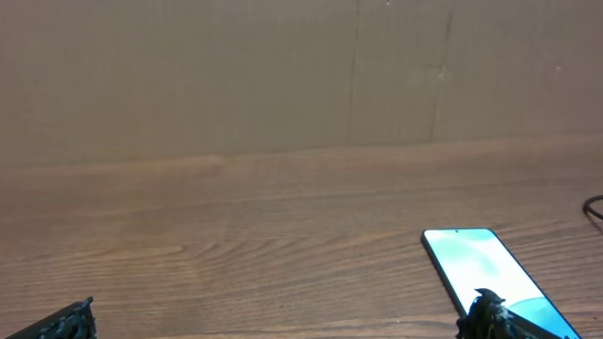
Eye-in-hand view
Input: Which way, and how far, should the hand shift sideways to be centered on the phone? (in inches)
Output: Right 7.8 inches
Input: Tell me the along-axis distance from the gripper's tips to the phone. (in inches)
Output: 8.5 inches
